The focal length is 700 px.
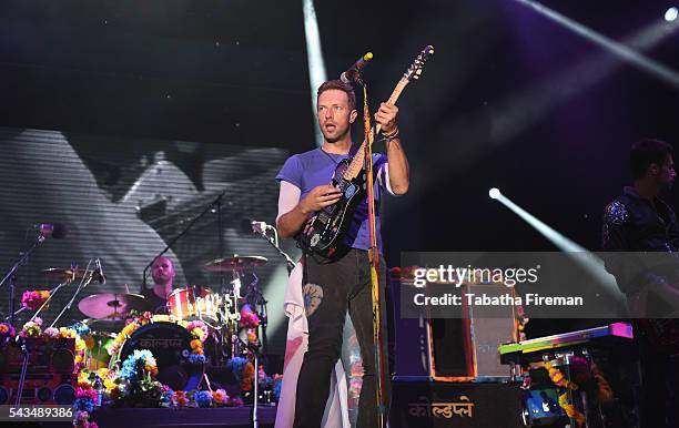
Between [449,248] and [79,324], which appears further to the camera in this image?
[449,248]

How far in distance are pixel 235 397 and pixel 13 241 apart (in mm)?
3683

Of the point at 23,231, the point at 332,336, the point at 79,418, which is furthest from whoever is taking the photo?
the point at 23,231

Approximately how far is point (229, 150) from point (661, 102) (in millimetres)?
5120

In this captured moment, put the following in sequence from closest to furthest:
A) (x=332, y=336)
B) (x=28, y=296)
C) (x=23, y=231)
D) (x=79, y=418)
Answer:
(x=332, y=336) → (x=79, y=418) → (x=28, y=296) → (x=23, y=231)

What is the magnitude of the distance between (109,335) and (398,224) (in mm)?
3882

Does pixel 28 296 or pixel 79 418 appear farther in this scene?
pixel 28 296

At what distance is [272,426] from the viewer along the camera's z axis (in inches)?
200

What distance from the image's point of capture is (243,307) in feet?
23.4

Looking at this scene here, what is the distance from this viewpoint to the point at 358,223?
3170mm

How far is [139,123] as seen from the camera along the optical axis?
8883mm

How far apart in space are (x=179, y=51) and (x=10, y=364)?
4775mm

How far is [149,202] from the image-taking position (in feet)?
28.6

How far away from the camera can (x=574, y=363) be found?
4.23 metres

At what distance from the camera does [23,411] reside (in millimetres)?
4996

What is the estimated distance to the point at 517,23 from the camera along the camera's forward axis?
320 inches

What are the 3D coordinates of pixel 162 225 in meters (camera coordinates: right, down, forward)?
(-2.19, 0.14, 8.71)

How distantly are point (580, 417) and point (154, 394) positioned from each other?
3157mm

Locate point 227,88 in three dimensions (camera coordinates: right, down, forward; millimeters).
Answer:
(-1450, -1637, 9164)

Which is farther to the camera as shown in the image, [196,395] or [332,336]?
[196,395]

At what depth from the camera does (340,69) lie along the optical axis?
9047 mm

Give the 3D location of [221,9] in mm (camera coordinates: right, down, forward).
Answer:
(-1392, -2412, 8305)

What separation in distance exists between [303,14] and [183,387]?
4655mm
